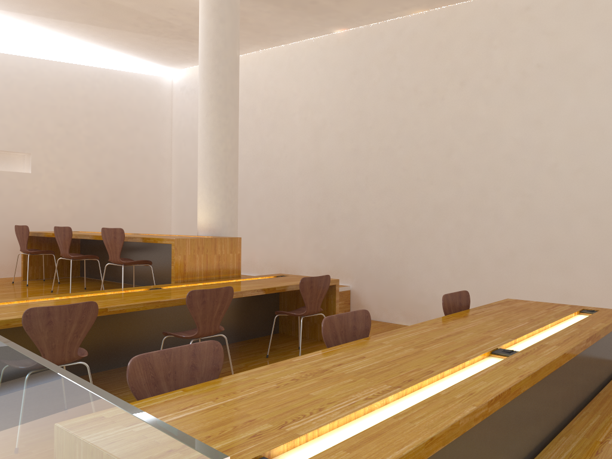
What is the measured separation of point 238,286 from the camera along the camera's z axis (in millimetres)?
4308

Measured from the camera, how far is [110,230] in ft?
15.5

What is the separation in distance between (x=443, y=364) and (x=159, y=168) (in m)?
7.39

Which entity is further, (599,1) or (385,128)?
(385,128)

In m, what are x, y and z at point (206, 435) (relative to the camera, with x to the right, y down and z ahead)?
(-0.24, 0.50, 1.29)

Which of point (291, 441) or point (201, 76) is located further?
point (201, 76)

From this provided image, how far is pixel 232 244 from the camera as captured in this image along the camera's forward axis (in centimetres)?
499

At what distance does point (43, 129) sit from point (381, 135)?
180 inches

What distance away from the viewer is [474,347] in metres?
2.26

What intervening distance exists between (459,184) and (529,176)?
28.0 inches

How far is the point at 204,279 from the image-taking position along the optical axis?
4.75m

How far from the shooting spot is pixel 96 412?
3.54 ft

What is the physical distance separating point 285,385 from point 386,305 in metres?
4.52

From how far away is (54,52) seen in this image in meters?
7.42

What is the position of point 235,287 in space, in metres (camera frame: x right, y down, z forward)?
(-0.56, 0.46, 4.23)

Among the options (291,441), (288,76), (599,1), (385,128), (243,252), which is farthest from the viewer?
(243,252)

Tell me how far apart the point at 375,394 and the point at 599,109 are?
416cm

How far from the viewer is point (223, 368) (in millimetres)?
4080

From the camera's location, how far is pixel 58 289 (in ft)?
18.9

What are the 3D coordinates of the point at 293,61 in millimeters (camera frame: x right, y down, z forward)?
(-170, -2221, 7022)

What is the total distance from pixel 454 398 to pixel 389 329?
4168 mm

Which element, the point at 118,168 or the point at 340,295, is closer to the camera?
the point at 340,295

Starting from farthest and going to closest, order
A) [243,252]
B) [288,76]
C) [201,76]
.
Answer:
1. [243,252]
2. [288,76]
3. [201,76]
